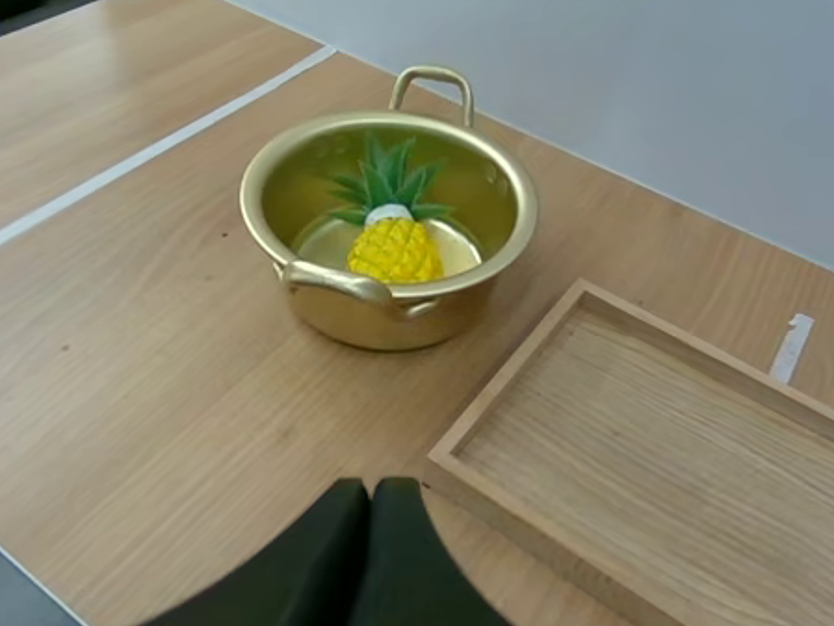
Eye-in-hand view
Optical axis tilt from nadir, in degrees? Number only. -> 43
